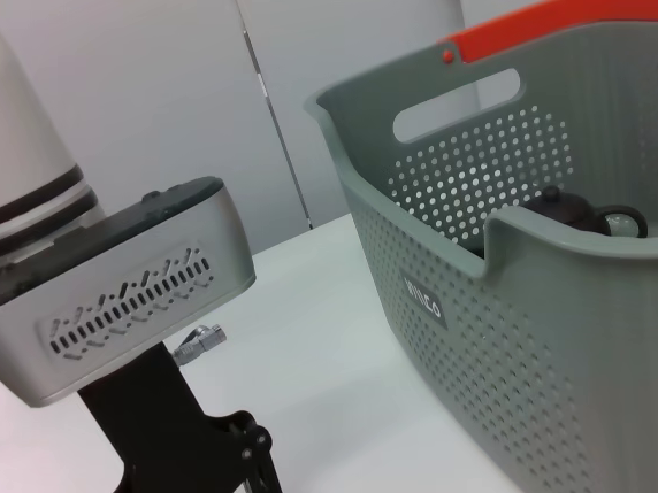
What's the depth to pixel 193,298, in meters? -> 0.291 meters.
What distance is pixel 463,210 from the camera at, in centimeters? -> 58.2 centimeters.
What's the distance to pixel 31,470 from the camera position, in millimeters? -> 537 millimeters.
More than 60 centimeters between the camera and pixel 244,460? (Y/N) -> N.
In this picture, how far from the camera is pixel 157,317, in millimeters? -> 286 millimeters.
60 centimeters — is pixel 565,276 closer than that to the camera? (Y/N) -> Y.
